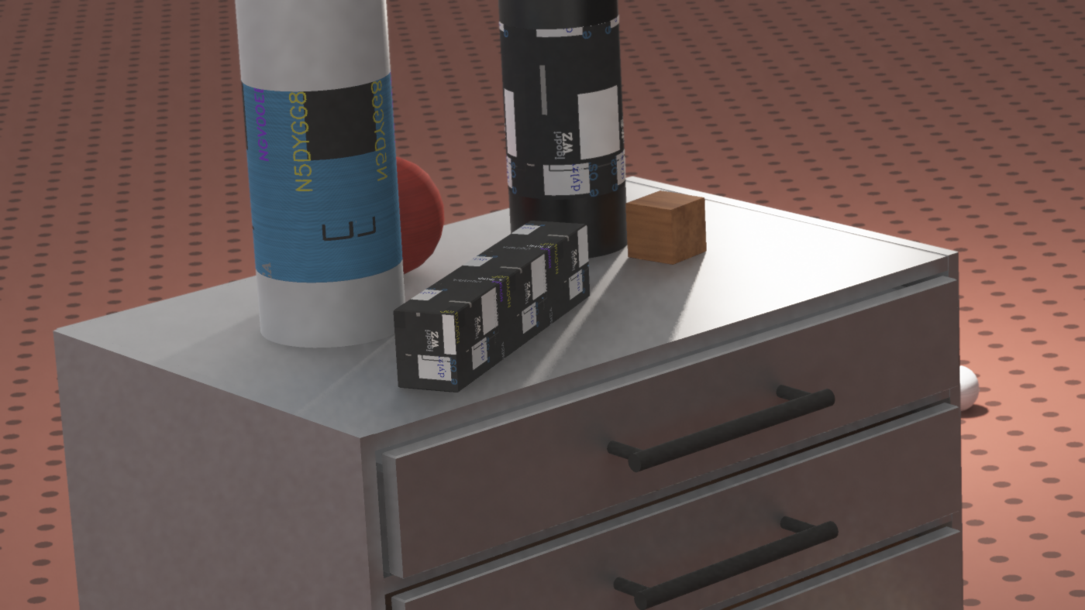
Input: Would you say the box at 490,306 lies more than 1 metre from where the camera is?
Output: Yes
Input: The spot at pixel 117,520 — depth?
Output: About 2.00 metres
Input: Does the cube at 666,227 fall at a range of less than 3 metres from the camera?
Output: Yes
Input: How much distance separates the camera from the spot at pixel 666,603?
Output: About 1.95 metres
